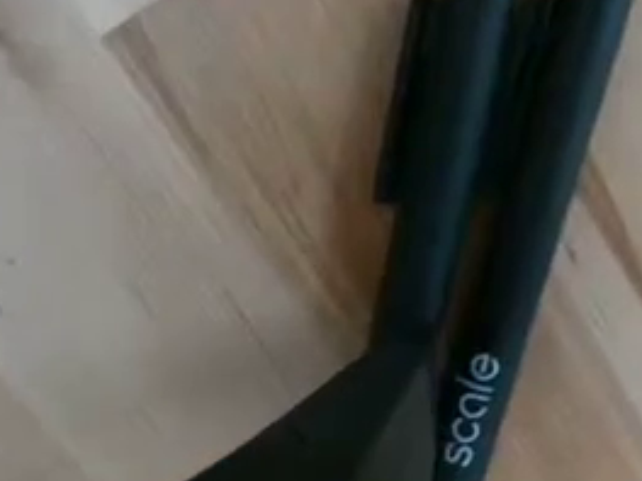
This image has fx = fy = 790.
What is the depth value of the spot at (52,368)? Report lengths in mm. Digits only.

130

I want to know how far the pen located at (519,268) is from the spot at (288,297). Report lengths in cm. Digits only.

3.6

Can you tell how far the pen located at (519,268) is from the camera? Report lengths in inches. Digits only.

4.2

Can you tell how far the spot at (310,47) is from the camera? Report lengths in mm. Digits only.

112

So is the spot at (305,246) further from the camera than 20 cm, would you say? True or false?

False

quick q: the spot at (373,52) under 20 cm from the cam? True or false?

True

